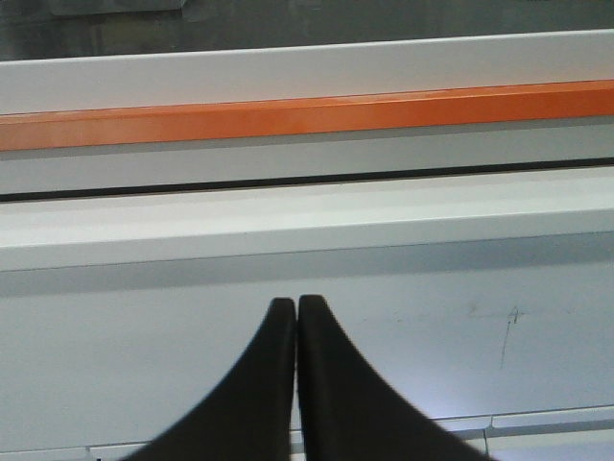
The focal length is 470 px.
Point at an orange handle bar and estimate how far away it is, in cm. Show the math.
Location: (307, 115)
Edge pixels: (305, 98), (307, 132)
Size in pixels = √((307 − 305)² + (132 − 98)²) = 34 px
Physical size ≈ 2.6 cm
Distance = focal length × physical size ÷ size in pixels = 470 × 2.6 ÷ 34 = 35.9 cm
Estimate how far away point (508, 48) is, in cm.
34.8
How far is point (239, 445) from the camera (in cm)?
6.1
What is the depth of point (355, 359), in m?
0.086
